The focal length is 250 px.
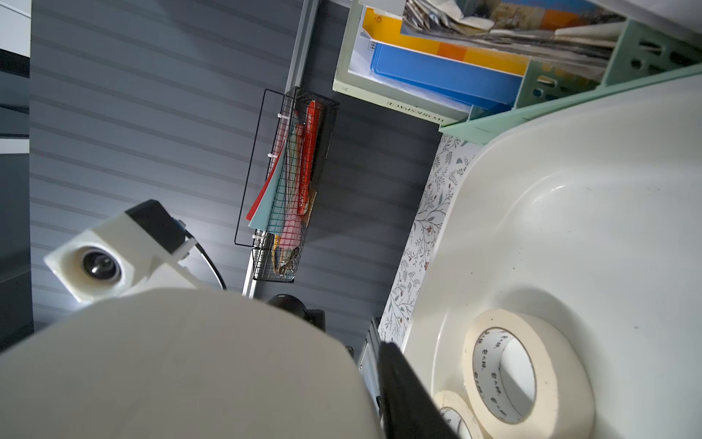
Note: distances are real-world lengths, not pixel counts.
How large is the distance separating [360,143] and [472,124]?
30.7 cm

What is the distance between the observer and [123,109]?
0.546 meters

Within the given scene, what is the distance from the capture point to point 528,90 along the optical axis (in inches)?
10.12

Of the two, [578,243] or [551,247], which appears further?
[551,247]

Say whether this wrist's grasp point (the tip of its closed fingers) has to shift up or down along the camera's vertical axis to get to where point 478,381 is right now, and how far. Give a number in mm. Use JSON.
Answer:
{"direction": "down", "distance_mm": 131}

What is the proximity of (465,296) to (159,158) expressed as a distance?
68.0cm

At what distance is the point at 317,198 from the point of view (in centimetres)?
60.6

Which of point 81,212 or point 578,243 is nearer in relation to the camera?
point 578,243

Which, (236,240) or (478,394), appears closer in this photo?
(478,394)

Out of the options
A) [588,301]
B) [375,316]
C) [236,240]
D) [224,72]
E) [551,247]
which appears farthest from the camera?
[375,316]

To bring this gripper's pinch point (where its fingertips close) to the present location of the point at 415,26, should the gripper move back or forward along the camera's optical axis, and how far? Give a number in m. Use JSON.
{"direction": "forward", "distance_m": 0.128}

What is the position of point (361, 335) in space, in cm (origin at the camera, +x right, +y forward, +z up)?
(6.0, 68.6, -31.2)

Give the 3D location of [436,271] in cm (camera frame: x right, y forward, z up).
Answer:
(13.4, 34.4, -7.3)

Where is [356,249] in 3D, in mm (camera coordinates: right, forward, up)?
(41, 639, -83)

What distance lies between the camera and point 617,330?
202mm

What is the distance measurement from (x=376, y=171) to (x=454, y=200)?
30.0 centimetres

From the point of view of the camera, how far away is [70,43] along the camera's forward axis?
20.25 inches

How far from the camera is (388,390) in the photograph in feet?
0.251

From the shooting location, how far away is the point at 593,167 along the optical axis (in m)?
0.244

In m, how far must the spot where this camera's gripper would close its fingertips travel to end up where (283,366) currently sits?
0.042

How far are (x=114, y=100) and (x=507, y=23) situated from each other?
725 millimetres

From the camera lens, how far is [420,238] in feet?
1.867

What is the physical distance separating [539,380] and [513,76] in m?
0.292

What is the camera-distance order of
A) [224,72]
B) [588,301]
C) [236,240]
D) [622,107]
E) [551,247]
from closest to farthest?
[622,107] < [588,301] < [551,247] < [224,72] < [236,240]

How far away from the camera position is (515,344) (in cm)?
28.5

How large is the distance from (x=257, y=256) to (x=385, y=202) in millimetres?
340

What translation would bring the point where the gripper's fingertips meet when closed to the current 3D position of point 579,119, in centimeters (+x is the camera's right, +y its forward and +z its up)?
(19.8, 10.8, 12.5)
